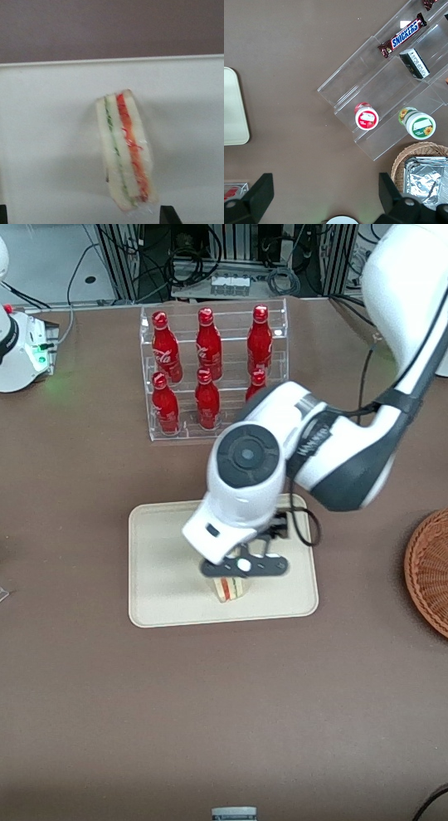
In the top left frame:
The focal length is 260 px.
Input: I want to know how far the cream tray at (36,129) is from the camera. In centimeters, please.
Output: Approximately 35.4 cm.
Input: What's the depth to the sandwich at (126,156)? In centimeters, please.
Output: 29.7 cm, roughly.
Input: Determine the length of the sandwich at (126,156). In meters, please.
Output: Best guess, 0.144 m.
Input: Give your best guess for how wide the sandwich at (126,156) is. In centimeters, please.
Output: Something like 5.6 cm.
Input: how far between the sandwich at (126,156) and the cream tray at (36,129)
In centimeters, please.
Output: They're about 13.5 cm apart.
